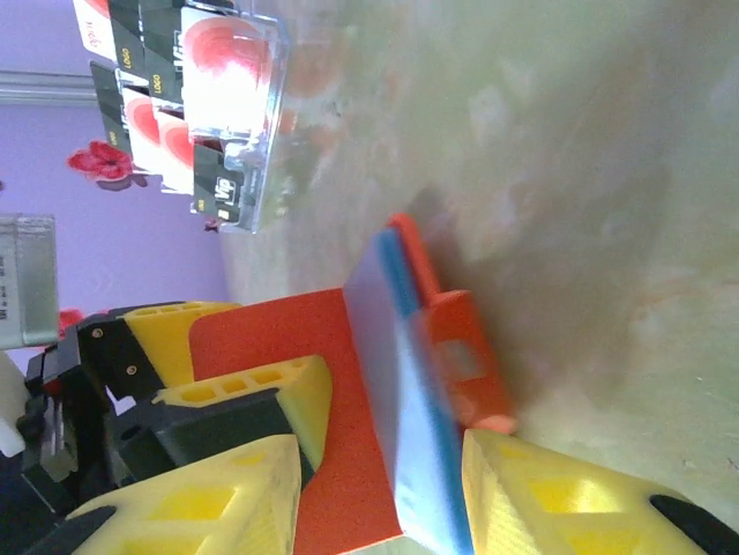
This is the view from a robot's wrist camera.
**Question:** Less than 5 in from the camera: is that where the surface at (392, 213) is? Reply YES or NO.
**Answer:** NO

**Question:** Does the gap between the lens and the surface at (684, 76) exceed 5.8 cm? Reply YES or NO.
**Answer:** YES

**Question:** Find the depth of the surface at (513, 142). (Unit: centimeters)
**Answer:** 11.1 cm

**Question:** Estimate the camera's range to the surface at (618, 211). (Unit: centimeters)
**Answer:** 8.8 cm

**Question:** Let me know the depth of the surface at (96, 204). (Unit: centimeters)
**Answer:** 69.8 cm

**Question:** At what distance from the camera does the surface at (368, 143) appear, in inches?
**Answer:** 7.2 in

